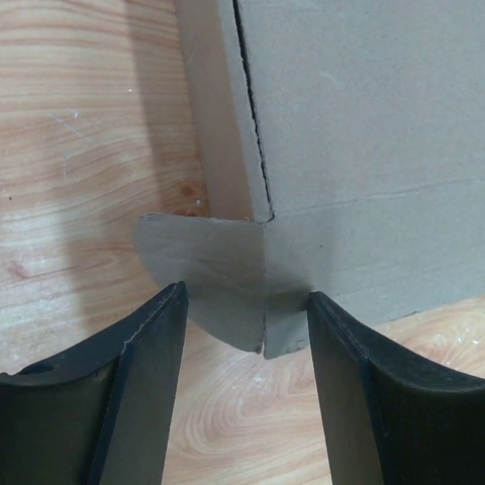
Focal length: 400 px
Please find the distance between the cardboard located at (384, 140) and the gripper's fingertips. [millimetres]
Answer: 77 millimetres
